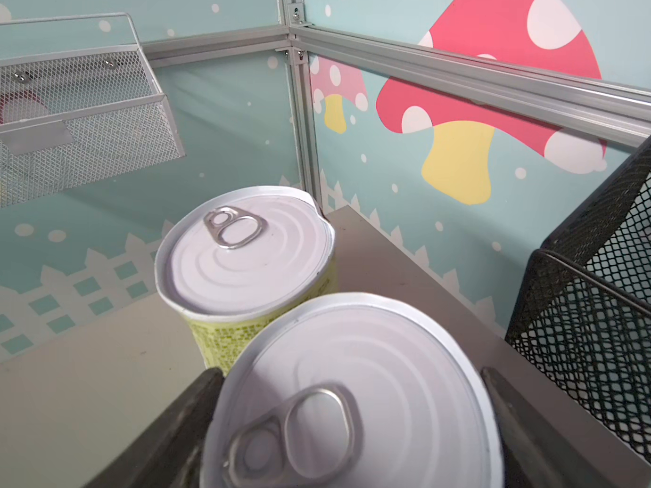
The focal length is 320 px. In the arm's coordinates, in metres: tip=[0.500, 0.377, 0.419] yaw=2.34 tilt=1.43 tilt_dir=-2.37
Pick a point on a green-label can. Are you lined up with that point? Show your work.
Green-label can: pixel (243, 259)
Going straight down, the gripper lands at: (347, 390)
Gap right in the image ≈ -0.043 m
Gap up in the image ≈ 0.048 m
Image right, in the arm's axes = (cos(yaw), sin(yaw)) = (cos(2.34), sin(2.34)) = (-0.696, 0.718)
Image up, in the arm's axes = (-sin(yaw), cos(yaw)) = (-0.718, -0.696)
Move = gap right × image right + gap up × image up = -0.043 × (-0.696, 0.718) + 0.048 × (-0.718, -0.696) = (-0.005, -0.064) m
Target = tip + move = (0.500, 0.377) + (-0.005, -0.064) = (0.495, 0.313) m
Length of the move = √((-0.005)² + (-0.064)²) = 0.064 m
Lined up (within 0.02 m)? 0.064 ≥ 0.02, so no
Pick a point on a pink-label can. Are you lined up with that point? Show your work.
Pink-label can: pixel (356, 404)
Going straight down, the gripper lands at: (347, 390)
Gap right in the image ≈ 0.002 m
Gap up in the image ≈ -0.006 m
Image right, in the arm's axes = (cos(yaw), sin(yaw)) = (cos(2.34), sin(2.34)) = (-0.696, 0.718)
Image up, in the arm's axes = (-sin(yaw), cos(yaw)) = (-0.718, -0.696)
Move = gap right × image right + gap up × image up = 0.002 × (-0.696, 0.718) + (-0.006) × (-0.718, -0.696) = (0.003, 0.006) m
Target = tip + move = (0.500, 0.377) + (0.003, 0.006) = (0.503, 0.383) m
Length of the move = √(0.003² + 0.006²) = 0.007 m
Lined up (within 0.02 m)? 0.007 < 0.02, so yes
